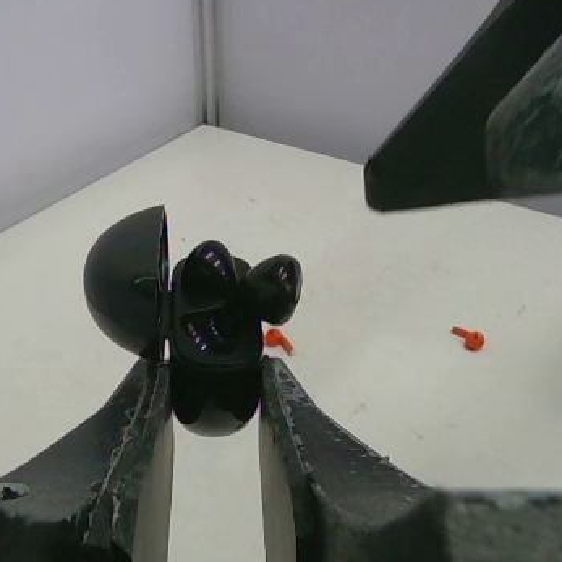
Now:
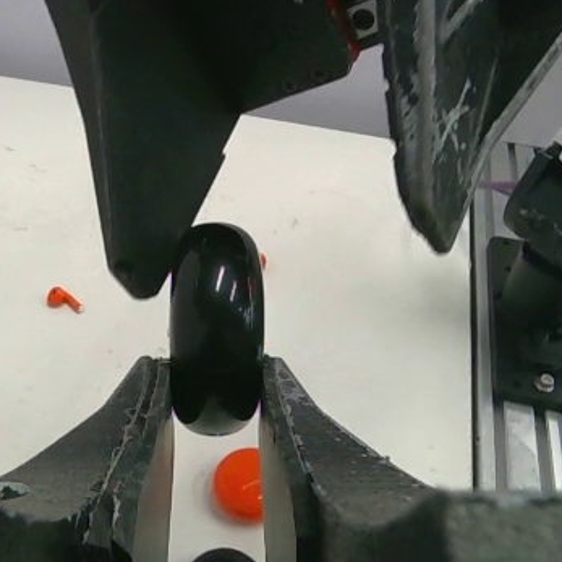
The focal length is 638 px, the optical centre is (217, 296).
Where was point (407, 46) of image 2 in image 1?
moved
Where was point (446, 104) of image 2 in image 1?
moved
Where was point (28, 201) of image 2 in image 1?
[261, 248]
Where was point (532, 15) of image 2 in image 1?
moved
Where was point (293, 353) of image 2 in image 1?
[499, 439]
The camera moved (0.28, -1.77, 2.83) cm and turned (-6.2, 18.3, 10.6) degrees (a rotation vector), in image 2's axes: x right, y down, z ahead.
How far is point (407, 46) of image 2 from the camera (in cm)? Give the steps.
Same point in image 1: it moved, so can't triangulate
Depth ~ 10.3 cm
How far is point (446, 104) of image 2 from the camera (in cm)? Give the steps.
Same point in image 1: it moved, so can't triangulate
Depth ~ 10.6 cm
